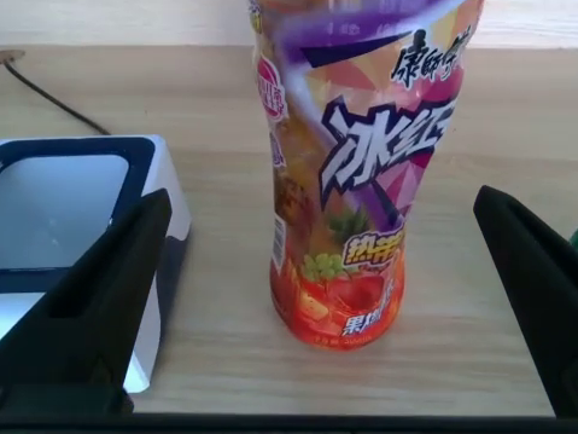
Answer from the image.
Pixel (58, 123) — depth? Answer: about 14.1 in
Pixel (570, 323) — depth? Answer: about 3.1 in
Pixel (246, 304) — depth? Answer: about 8.2 in
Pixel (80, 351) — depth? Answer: about 2.7 in
